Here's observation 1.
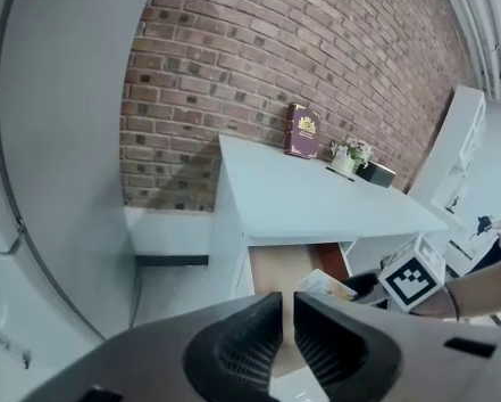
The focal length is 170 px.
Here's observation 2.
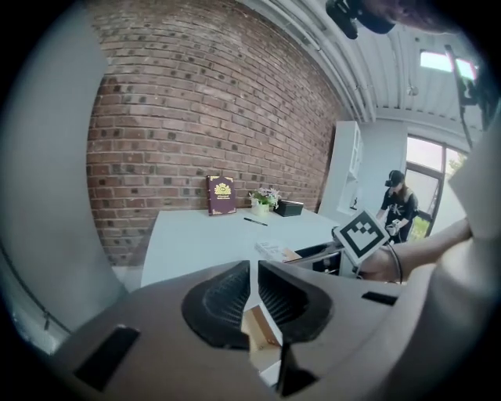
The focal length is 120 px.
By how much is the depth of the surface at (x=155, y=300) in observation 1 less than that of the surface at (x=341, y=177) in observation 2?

0.471m

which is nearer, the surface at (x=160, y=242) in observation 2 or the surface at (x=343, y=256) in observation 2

the surface at (x=343, y=256) in observation 2

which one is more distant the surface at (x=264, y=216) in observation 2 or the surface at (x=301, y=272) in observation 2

the surface at (x=264, y=216) in observation 2

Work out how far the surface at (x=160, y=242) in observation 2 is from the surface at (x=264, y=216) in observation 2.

0.595m

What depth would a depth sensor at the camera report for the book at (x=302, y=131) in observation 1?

0.680m

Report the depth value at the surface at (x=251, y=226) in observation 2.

0.607m

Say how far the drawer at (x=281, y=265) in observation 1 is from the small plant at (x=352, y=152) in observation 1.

0.640m

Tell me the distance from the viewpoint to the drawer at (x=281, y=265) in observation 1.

0.464m

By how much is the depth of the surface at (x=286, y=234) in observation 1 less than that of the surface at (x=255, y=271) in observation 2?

0.093m

